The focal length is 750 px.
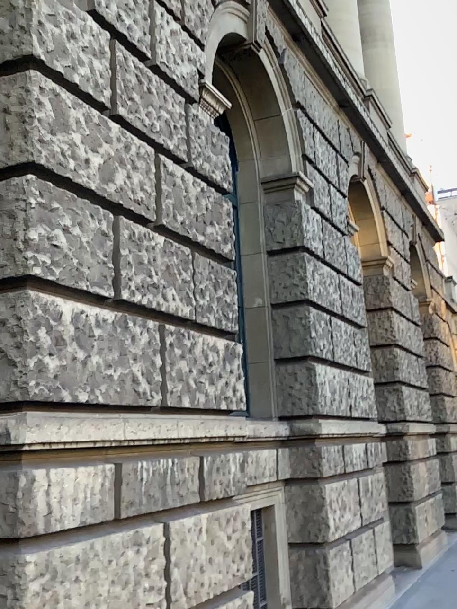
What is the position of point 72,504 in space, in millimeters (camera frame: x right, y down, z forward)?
(-653, 834, 3266)

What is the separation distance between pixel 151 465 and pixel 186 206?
157 cm

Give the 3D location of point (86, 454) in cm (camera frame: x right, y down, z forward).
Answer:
(-61, 65, 335)

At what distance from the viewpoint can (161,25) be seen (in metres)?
4.57

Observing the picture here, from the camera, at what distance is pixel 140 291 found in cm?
391

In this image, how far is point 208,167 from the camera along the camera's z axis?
4.92 m

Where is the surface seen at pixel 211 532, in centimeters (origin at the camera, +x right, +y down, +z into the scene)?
(-10, 130, 444)

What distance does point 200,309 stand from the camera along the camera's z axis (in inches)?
180

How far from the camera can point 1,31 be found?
3.46m

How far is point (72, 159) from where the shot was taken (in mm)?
3512

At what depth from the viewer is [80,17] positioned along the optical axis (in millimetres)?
3678

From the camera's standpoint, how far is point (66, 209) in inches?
136

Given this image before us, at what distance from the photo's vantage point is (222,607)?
442 cm
